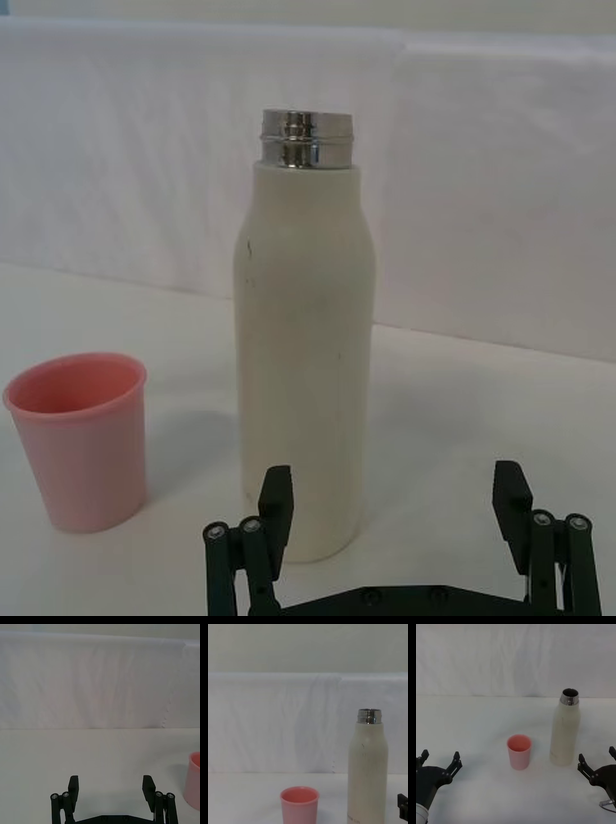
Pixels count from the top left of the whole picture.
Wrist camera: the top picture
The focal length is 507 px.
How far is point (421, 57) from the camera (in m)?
0.458
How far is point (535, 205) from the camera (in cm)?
48.1
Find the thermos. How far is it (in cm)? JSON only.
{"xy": [305, 347], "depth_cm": 22.3}
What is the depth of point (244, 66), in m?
0.501
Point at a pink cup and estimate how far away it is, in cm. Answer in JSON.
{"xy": [77, 438], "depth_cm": 25.0}
